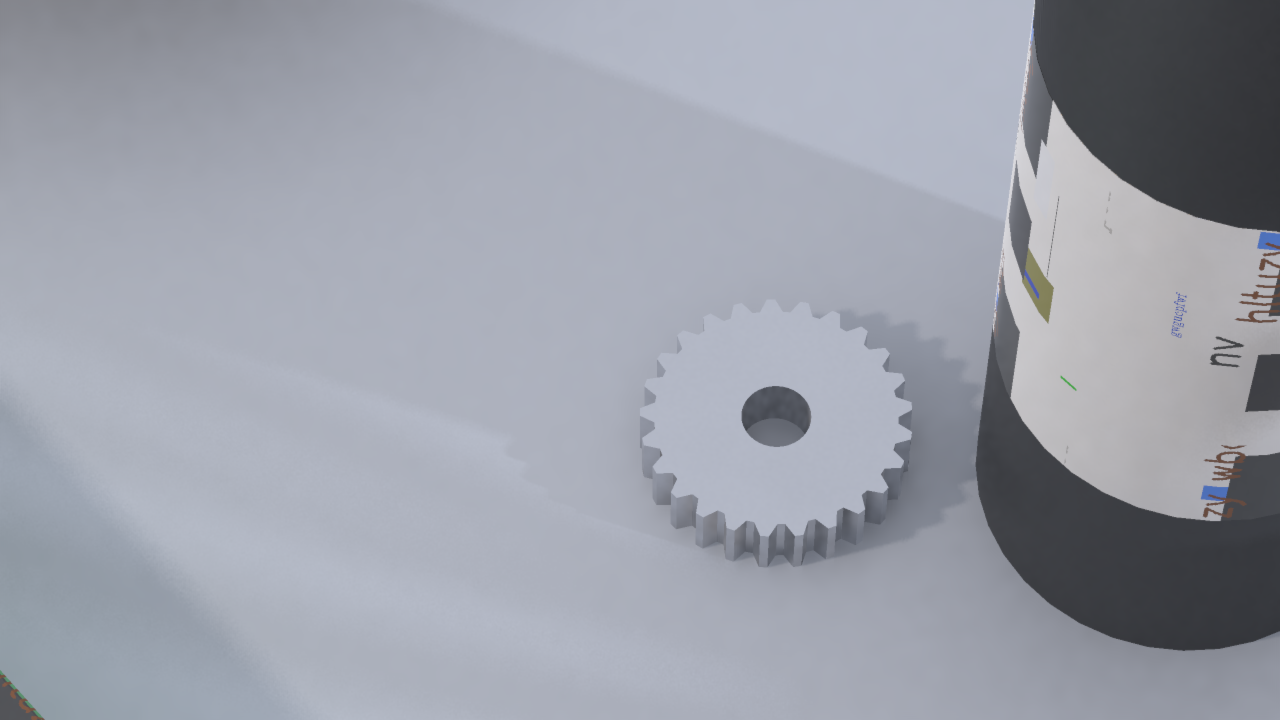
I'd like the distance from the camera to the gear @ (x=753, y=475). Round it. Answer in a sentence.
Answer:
The range from the camera to the gear @ (x=753, y=475) is 0.66 m.
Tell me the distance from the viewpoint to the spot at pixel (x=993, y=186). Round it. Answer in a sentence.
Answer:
The z-distance from the camera to the spot at pixel (x=993, y=186) is 0.69 m.
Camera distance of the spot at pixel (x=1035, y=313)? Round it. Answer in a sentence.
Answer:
The depth of the spot at pixel (x=1035, y=313) is 0.60 m.
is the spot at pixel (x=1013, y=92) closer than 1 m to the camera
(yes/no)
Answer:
Yes.
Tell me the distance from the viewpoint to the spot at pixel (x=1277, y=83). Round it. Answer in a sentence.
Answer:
The spot at pixel (x=1277, y=83) is at a depth of 0.53 m.
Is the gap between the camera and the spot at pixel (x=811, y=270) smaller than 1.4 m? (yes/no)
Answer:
Yes.
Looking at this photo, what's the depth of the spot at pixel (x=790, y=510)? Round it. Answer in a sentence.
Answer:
The image puts the spot at pixel (x=790, y=510) at a depth of 0.65 m.
